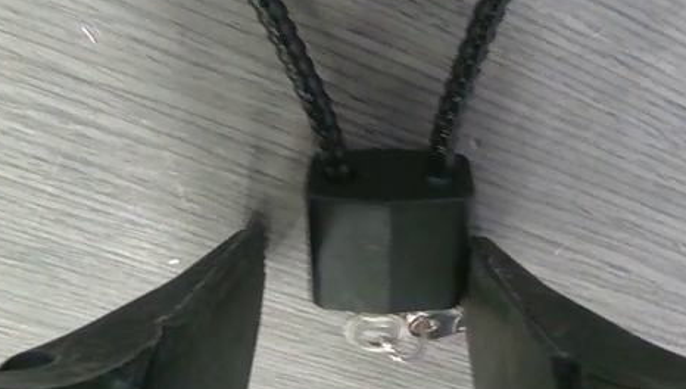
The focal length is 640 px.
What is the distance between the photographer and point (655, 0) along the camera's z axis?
4.47 inches

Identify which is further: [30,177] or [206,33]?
[30,177]

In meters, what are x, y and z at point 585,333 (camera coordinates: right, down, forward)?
(0.033, 0.019, 0.085)

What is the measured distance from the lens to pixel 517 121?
13.1cm

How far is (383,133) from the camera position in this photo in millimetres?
133

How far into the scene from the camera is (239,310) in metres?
0.115

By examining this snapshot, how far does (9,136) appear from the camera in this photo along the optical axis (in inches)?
5.35

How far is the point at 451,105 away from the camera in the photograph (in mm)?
122

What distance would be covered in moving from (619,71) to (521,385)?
0.235ft

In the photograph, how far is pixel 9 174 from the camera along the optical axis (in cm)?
14.2

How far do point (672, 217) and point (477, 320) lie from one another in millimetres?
66

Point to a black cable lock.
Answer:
(389, 224)

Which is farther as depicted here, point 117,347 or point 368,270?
point 368,270

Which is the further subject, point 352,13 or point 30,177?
point 30,177

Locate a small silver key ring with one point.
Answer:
(393, 332)

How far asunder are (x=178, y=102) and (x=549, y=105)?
7.6cm

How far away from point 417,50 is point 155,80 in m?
0.052

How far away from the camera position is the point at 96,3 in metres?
0.117

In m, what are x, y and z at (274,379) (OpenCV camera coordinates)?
(-0.020, 0.053, 0.186)
